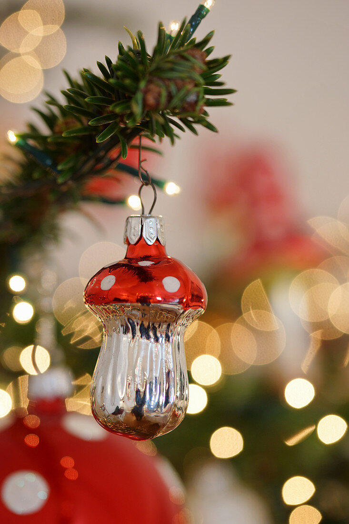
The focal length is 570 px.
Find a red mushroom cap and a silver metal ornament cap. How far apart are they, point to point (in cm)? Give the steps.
Red mushroom cap: at (146, 274), depth ≈ 15.9 cm
Silver metal ornament cap: at (144, 229), depth ≈ 17.3 cm
Offset across the image ≈ 1.3 cm
Depth offset = 17.3 - 15.9 = 1.4 cm
Total distance = sqrt(offset across the image^2 + depth offset^2) = sqrt(1.3^2 + 1.4^2) = 1.9 cm
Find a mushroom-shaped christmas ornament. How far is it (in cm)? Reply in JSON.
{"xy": [142, 334], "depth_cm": 16.2}
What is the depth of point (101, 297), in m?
0.16
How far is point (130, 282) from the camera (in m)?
0.16
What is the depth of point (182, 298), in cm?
15.8
